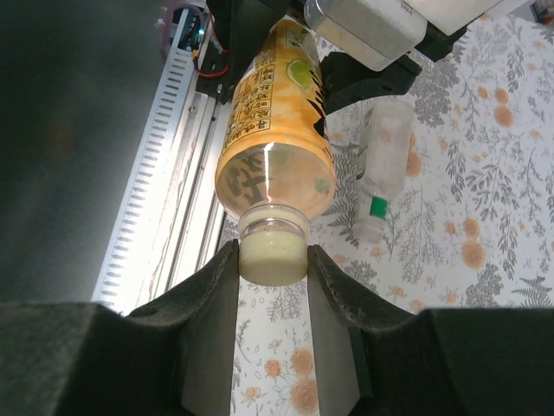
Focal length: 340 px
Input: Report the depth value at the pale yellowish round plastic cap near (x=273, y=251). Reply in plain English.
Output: 5.4 inches from the camera.
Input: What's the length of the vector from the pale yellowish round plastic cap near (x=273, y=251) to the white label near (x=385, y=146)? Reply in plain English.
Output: About 15.6 inches, straight-line.
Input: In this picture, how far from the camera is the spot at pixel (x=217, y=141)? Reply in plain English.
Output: Somewhere near 18.8 inches.
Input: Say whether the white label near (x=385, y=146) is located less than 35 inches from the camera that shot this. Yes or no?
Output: yes
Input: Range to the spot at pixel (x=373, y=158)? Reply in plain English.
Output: About 18.3 inches.
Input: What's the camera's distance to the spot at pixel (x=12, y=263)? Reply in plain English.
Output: Somewhere near 15.4 inches.
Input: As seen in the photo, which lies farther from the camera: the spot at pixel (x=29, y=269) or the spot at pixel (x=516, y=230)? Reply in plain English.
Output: That's the spot at pixel (x=516, y=230).
